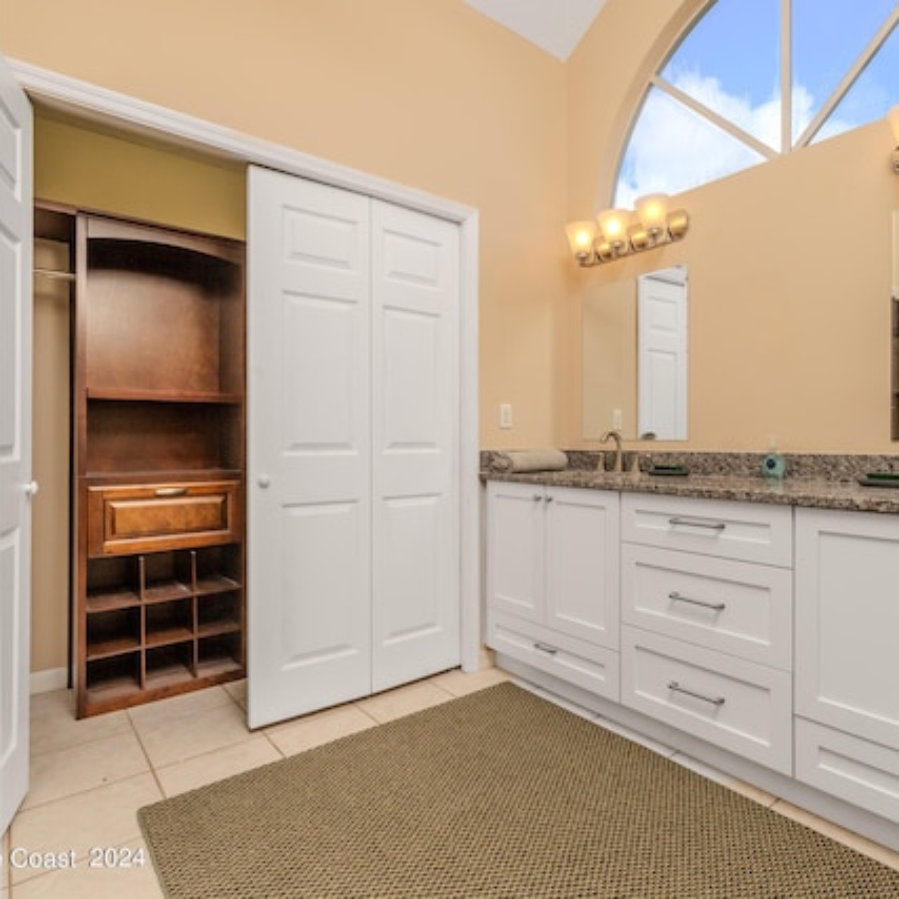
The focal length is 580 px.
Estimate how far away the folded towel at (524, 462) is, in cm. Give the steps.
Opposite edges: (490, 462), (568, 460)
Physical size ≈ 36.3 cm
Size in the image = sqrt((568 - 490)^2 + (462 - 460)^2) = 78 px
Distance from the camera = focal length * physical size / size in the image = 580 * 36.3 / 78 = 269.9 cm
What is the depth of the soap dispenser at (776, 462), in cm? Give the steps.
Opposite edges: (774, 438), (774, 481)
Physical size ≈ 16.9 cm
Size in the image = 481 - 438 = 43 px
Distance from the camera = focal length * physical size / size in the image = 580 * 16.9 / 43 = 228.0 cm
